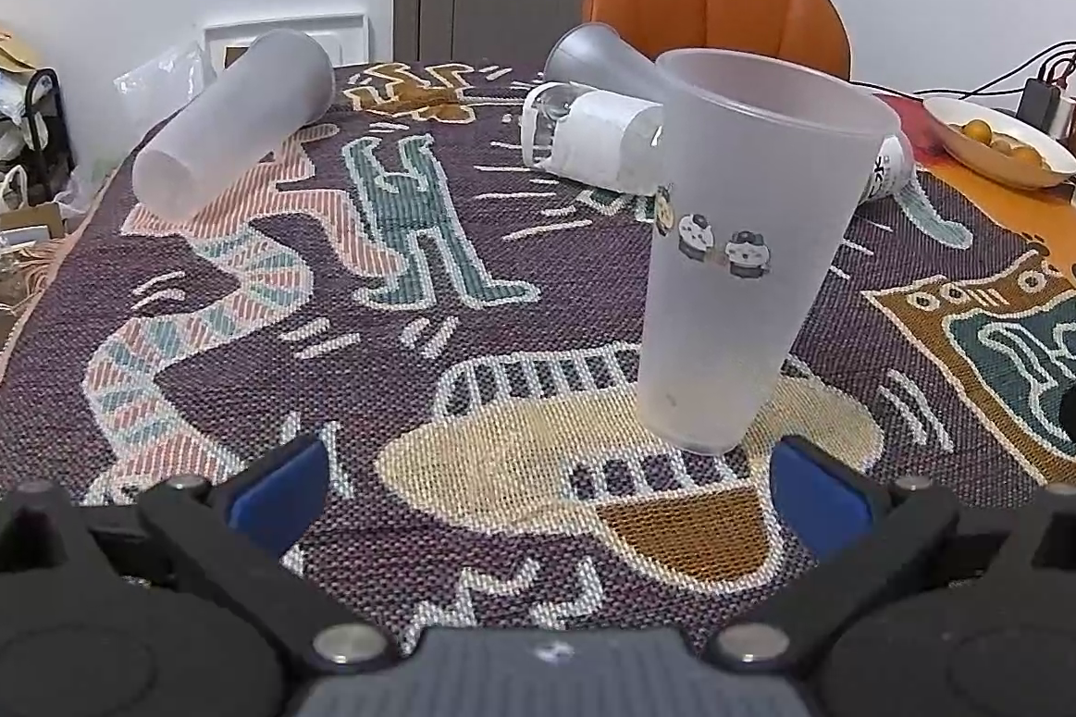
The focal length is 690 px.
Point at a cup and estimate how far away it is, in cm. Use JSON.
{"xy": [769, 151], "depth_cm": 20.1}
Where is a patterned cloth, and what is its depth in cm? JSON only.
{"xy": [399, 289], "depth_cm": 36.4}
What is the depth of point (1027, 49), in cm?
90.7
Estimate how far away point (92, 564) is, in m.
0.066
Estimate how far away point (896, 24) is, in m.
1.207
